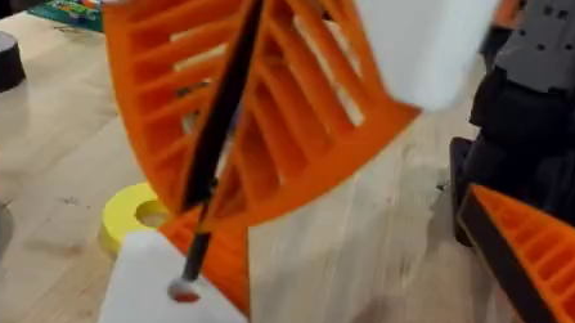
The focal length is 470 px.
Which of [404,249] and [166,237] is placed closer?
[166,237]

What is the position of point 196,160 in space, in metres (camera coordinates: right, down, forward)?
(-0.026, 0.000, 0.133)

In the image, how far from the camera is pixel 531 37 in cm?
39.5

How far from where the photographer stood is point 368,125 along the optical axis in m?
0.111

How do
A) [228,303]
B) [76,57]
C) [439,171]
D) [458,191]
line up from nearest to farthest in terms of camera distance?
[228,303] → [458,191] → [439,171] → [76,57]

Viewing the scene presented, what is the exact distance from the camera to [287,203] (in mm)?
124

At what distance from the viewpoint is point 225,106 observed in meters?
0.131

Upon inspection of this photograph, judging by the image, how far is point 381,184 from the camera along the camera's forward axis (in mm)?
506

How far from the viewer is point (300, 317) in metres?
0.342

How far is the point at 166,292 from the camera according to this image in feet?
0.350

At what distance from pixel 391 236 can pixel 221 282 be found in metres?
0.338

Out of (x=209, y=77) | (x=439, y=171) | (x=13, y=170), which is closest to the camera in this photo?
(x=209, y=77)

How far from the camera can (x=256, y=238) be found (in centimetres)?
40.3

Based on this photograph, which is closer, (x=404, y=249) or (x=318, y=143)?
(x=318, y=143)

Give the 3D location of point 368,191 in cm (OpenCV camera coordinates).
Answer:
(8.2, 3.1, 49.0)

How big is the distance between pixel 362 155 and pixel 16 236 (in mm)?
343

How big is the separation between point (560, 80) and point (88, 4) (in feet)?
2.437

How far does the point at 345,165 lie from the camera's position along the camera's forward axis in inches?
4.60

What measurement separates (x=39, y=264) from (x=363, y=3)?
0.330 meters

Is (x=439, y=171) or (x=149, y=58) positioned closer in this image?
(x=149, y=58)

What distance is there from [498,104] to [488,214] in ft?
0.841

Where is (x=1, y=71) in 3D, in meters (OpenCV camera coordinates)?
(-0.337, -0.107, 0.529)
